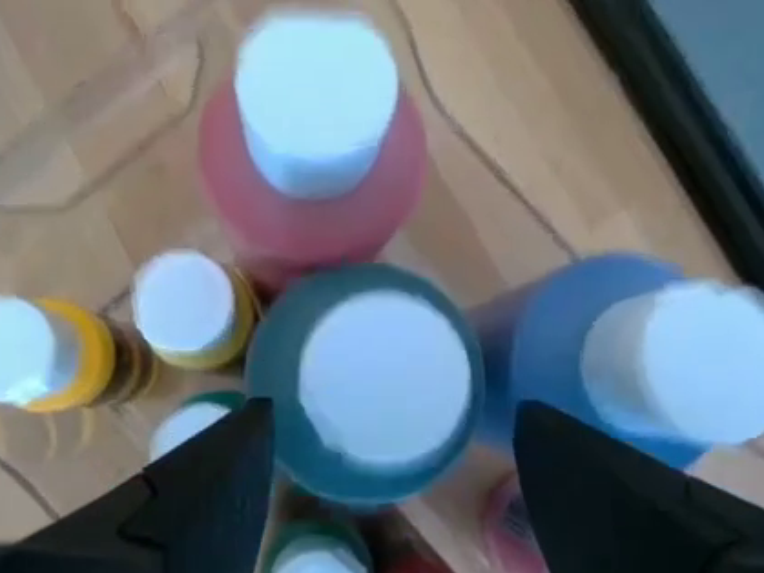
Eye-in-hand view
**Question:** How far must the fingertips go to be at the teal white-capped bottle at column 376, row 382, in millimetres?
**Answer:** 9 mm

